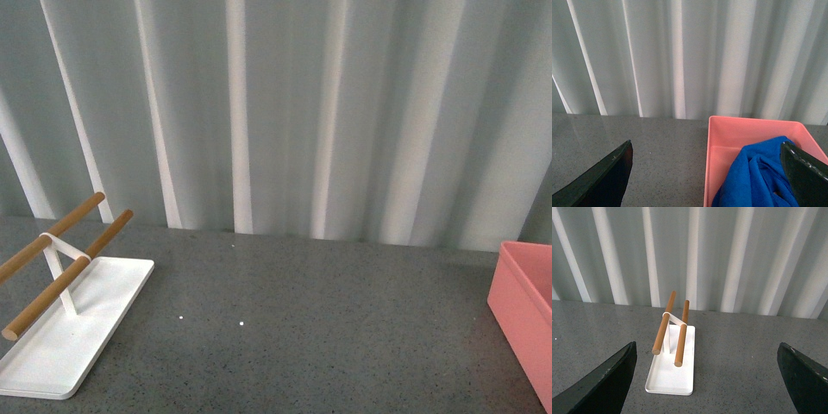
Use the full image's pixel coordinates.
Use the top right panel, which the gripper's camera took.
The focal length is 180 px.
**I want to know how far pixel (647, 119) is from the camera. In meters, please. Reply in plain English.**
Looks like 0.668 meters.

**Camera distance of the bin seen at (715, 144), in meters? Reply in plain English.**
Estimated at 0.524 meters.

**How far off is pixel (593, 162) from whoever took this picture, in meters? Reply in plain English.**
0.481 meters, roughly.

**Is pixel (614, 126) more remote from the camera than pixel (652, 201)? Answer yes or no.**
yes

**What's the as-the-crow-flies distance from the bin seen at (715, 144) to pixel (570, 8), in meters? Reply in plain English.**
About 0.571 meters, straight-line.

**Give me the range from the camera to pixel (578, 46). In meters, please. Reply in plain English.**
The depth is 0.571 meters.

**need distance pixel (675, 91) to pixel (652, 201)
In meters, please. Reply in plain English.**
It's about 0.354 meters.

